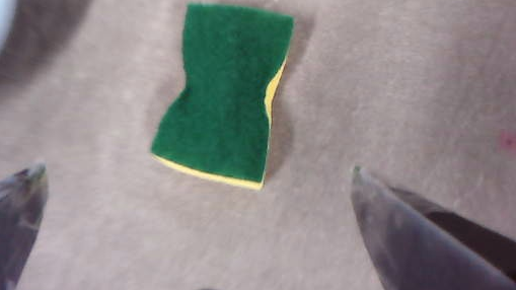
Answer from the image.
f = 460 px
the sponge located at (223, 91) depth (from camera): 0.260 meters
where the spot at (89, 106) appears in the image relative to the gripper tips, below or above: above
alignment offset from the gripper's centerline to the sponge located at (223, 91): right by 0.013 meters, down by 0.024 meters
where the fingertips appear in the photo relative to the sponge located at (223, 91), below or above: below
